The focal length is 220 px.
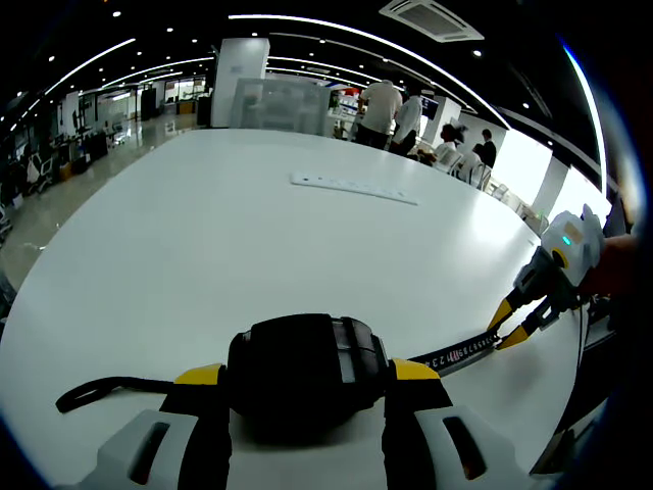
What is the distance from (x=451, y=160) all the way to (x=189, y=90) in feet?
20.462

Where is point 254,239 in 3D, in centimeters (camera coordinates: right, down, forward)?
(-7.0, -2.2, 24.9)

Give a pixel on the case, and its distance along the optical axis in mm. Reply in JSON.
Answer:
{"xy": [307, 373], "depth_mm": 72}

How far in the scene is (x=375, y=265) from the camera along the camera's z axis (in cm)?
25.8

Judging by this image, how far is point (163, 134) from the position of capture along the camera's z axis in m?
3.094

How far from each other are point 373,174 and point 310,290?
0.465 meters

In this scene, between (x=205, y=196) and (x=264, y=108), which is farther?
(x=264, y=108)

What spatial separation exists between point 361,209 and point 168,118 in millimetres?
6136

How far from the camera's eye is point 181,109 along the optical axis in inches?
154.14

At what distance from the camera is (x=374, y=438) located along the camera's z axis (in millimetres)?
113

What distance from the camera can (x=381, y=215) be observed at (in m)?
0.363

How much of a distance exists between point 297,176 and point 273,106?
2.263 ft

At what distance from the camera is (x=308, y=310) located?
0.628ft

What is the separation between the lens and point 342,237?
288 mm

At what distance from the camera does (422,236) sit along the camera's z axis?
0.345m

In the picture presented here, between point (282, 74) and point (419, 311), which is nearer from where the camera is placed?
point (419, 311)

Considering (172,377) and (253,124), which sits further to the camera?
(253,124)

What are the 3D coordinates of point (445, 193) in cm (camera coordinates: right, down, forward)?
(45.6, -22.4, 63.1)
